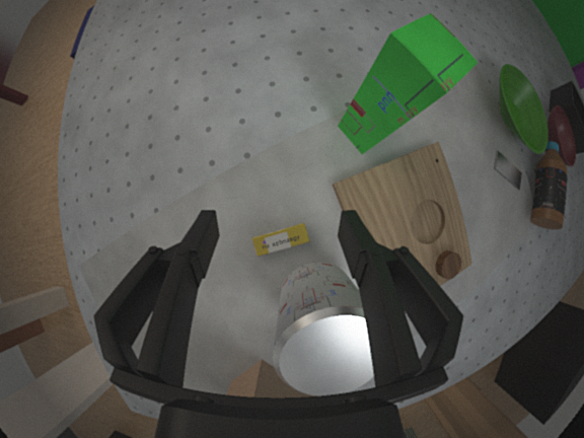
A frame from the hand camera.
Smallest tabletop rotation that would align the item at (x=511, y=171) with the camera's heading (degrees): 64
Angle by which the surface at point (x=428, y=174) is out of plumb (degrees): 90
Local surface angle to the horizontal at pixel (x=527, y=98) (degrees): 45
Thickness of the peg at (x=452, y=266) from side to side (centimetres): 3
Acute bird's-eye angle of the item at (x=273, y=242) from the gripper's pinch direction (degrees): 17
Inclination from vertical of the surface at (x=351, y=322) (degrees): 90
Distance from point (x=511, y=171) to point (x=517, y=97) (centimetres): 13
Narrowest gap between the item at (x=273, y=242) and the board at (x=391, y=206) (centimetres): 4
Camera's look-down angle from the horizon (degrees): 86
